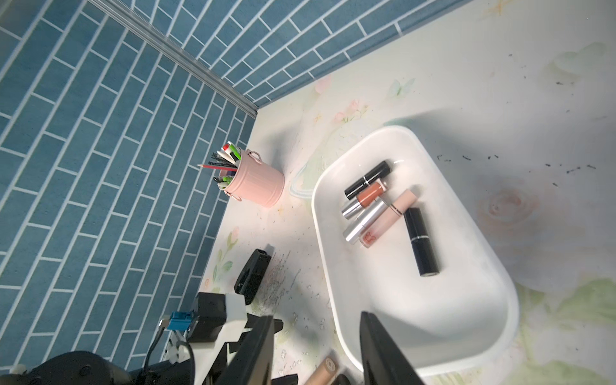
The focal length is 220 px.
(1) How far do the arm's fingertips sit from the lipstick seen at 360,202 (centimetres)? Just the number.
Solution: 24.7
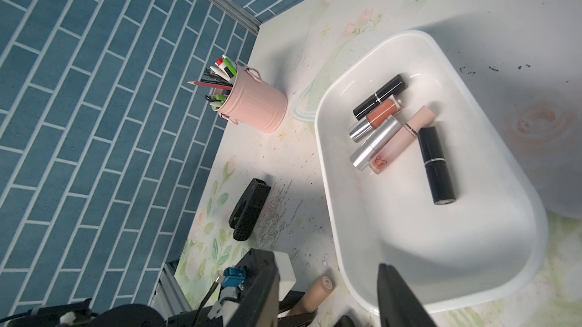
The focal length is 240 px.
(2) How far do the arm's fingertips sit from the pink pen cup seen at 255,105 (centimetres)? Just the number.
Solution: 40.1
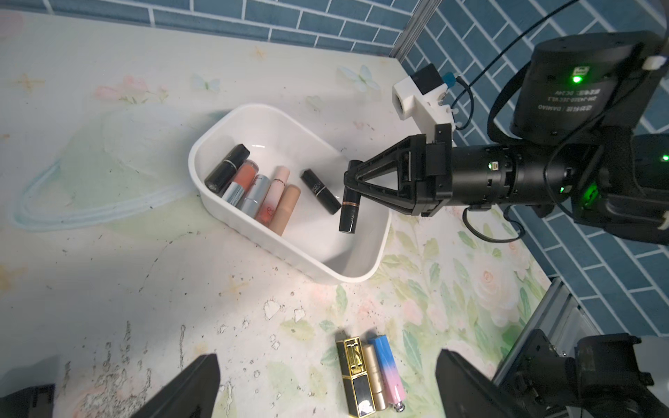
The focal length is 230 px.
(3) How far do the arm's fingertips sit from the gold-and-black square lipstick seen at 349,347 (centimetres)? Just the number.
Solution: 20.6
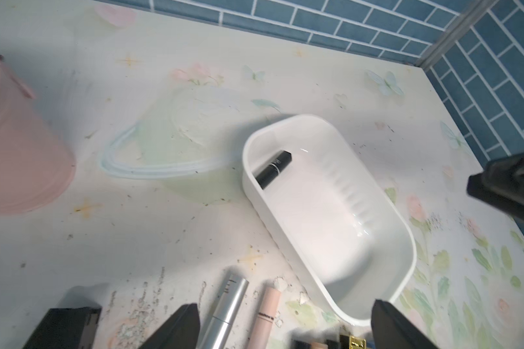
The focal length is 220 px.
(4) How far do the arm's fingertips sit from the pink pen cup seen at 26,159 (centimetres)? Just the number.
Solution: 24.5
